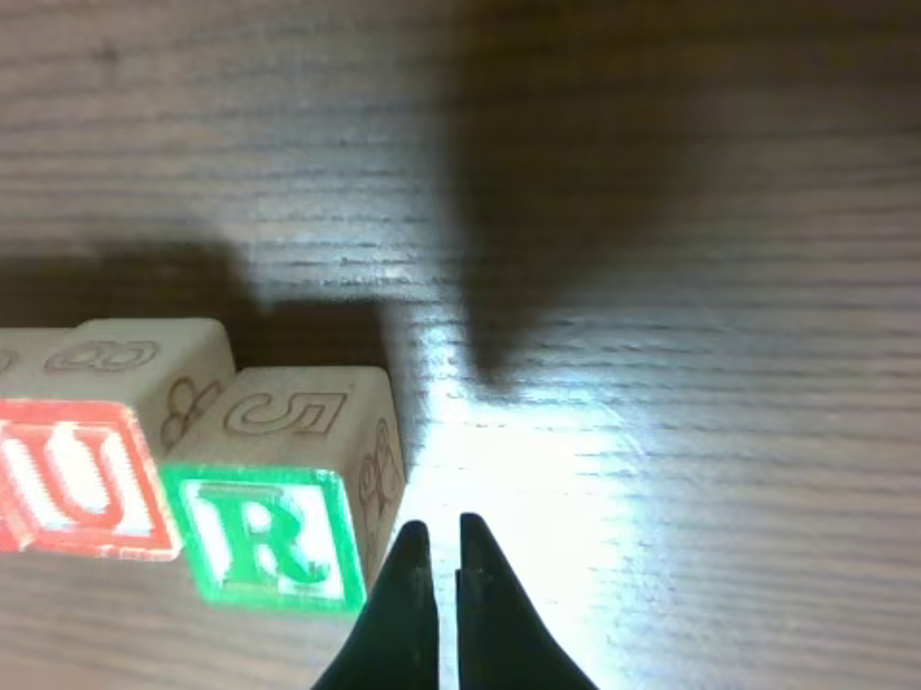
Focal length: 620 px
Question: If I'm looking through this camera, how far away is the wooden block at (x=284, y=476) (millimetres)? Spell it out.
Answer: ninety millimetres

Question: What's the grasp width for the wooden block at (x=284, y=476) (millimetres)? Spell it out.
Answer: forty-one millimetres

